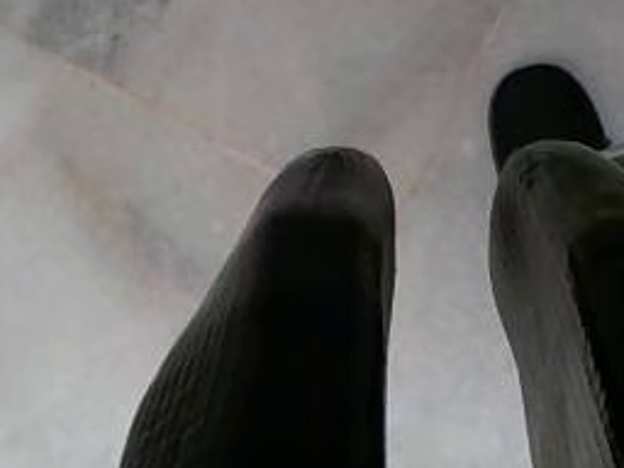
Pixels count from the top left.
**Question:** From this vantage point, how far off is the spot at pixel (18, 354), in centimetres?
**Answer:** 75 cm

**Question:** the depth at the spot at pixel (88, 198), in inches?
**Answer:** 28 in

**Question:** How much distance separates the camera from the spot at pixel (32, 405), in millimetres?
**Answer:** 759 mm

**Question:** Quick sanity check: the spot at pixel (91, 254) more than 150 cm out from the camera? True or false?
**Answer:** false

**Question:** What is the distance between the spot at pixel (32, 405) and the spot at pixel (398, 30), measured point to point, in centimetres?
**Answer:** 38 cm

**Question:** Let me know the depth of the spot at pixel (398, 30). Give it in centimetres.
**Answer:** 66 cm

